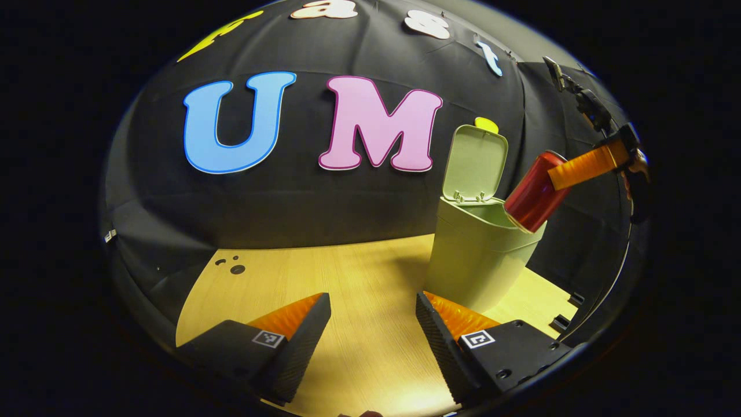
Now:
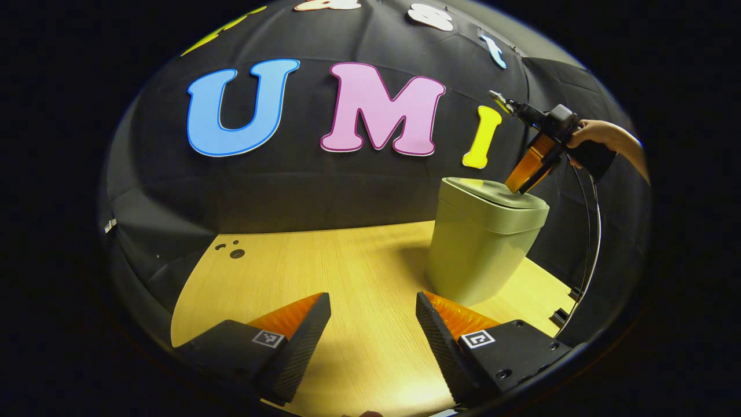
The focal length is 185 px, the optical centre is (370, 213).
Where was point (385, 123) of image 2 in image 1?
[382, 139]
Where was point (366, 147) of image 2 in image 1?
[364, 165]
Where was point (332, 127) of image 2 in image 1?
[329, 145]
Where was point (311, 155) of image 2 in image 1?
[309, 173]
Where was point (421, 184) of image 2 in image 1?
[420, 199]
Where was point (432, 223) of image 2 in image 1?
[431, 237]
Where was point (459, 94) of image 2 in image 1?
[456, 106]
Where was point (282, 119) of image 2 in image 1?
[279, 136]
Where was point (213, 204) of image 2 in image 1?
[213, 220]
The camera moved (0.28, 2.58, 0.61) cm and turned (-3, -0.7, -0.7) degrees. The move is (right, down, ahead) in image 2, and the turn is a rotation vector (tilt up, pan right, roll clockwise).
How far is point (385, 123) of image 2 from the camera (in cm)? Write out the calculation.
In image 1: (382, 139)
Lens distortion: too large to triangulate
Depth ≈ 45.4 cm
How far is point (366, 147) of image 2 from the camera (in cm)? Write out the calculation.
In image 1: (364, 165)
Lens distortion: too large to triangulate
Depth ≈ 48.2 cm
